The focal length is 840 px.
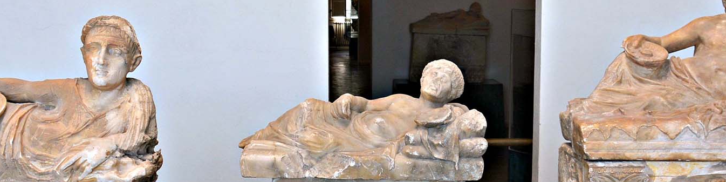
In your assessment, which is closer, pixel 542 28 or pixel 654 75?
pixel 654 75

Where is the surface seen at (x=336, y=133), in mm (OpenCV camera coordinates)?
(-119, 189, 3762)

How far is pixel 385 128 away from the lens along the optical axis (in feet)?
12.3

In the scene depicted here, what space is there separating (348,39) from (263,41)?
56 centimetres

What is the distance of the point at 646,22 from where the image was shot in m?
5.32

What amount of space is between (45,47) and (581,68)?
11.2 ft

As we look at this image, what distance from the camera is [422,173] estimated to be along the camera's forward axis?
3.56 metres

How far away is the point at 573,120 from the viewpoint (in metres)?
3.71

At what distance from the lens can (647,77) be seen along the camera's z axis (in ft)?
12.6

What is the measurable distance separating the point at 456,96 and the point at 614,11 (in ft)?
6.40

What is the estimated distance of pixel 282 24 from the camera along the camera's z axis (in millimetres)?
5305

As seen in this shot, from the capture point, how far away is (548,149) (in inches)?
214

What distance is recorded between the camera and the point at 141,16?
5303 mm

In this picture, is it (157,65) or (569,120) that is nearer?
(569,120)

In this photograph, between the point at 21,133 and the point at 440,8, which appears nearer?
the point at 21,133

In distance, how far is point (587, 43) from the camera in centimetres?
531

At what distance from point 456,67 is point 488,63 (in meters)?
1.77

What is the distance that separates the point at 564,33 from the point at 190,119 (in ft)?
8.08

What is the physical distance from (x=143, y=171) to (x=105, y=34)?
22.8 inches

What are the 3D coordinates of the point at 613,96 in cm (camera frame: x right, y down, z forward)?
(114, 2, 376)

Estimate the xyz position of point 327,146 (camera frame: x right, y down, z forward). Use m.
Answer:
(-0.15, 0.24, 3.68)
